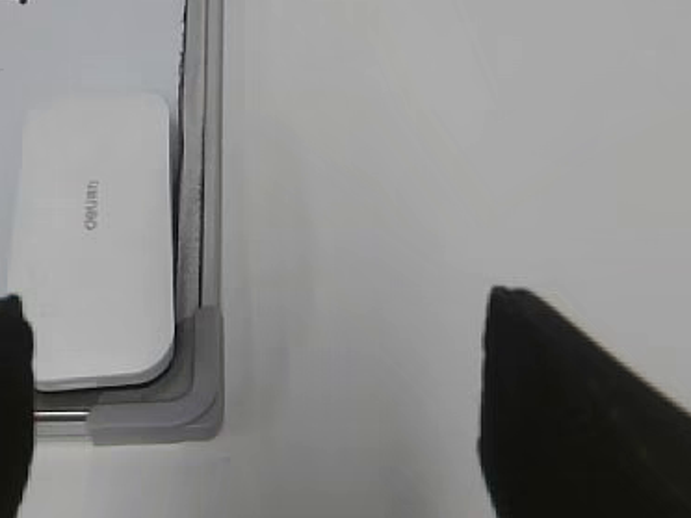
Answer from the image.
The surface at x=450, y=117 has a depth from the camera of 17 inches.
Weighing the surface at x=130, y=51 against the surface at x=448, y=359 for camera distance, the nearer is the surface at x=448, y=359.
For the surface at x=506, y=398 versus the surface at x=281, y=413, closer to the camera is the surface at x=506, y=398.
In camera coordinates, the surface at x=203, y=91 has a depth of 16 inches.
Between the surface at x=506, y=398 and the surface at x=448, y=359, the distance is 10 inches.
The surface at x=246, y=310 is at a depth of 15 inches.
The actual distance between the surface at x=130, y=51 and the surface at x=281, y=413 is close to 8 inches.
